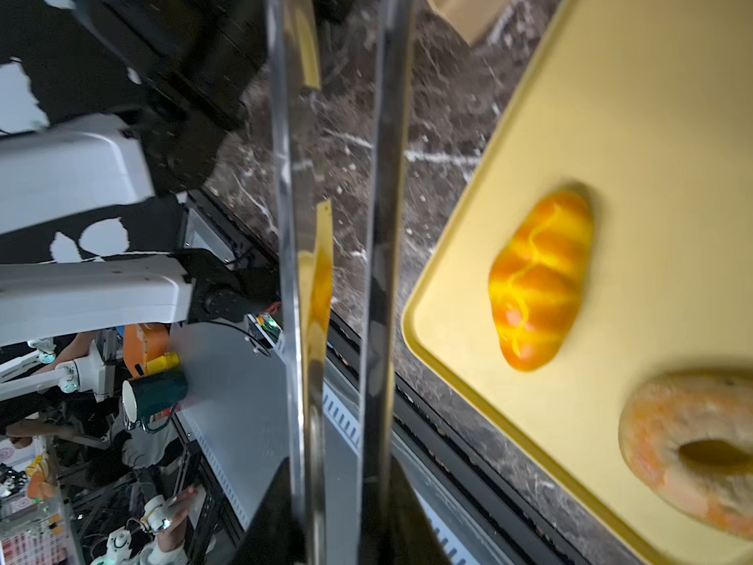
Input: After giving the photo a quarter turn to the left, is the gripper below or above the bagel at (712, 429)?
Options: above | below
Output: below
Input: To remove the bagel from the shot by discarding one half, left or right, which half goes?
Options: right | left
Output: right
